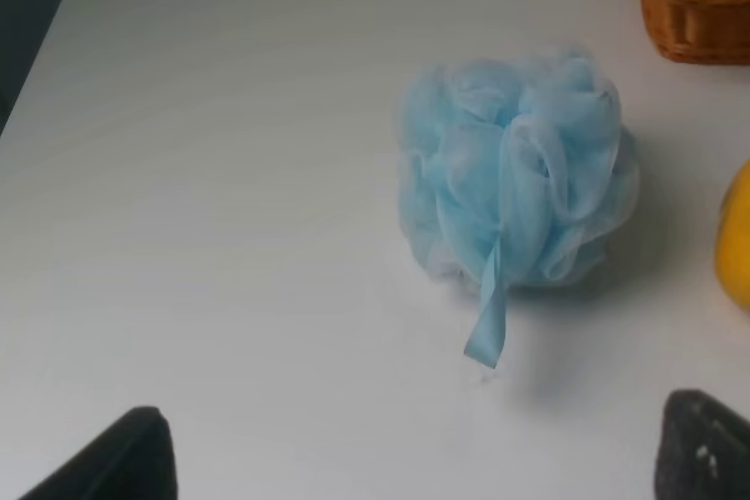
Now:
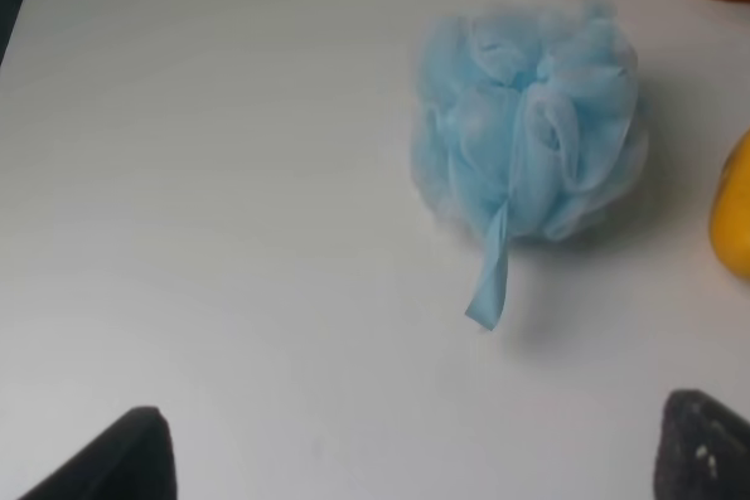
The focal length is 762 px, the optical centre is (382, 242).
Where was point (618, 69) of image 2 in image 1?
[599, 93]
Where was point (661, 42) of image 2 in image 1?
[642, 104]
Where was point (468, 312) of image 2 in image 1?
[466, 351]
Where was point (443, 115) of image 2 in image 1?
[427, 159]
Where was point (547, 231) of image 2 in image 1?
[545, 269]
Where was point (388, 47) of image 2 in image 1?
[373, 122]
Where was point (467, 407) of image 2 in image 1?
[474, 468]
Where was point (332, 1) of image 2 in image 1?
[317, 87]
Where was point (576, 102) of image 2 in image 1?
[560, 129]
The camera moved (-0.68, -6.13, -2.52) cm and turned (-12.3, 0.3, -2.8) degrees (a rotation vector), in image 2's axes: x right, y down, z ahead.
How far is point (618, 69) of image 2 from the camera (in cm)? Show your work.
In image 1: (599, 93)
Lens distortion: small
Corrected for the turn = (599, 93) rotated by (12.3, -0.3, 2.8) degrees = (621, -75)
Parallax in y = -75 - 69 = -144 px
Pixels from centre = -75 - 242 = -317 px
Depth = (focal length × move down - pixels from centre × move ahead) / parallax = (762 × (-6.13) - (-317) × (-2.52)) / (-144) = (-4671.06 - 798.84) / (-144) = -5469.9 / (-144) = 38.0 cm
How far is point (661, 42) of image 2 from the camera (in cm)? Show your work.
In image 1: (642, 104)
Lens distortion: small
Corrected for the turn = (642, 104) rotated by (12.3, -0.3, 2.8) degrees = (665, -60)
Parallax in y = -60 - 42 = -102 px
Pixels from centre = -60 - 242 = -302 px
Depth = (focal length × move down - pixels from centre × move ahead) / parallax = (762 × (-6.13) - (-302) × (-2.52)) / (-102) = (-4671.06 - 761.04) / (-102) = -5432.1 / (-102) = 53.3 cm
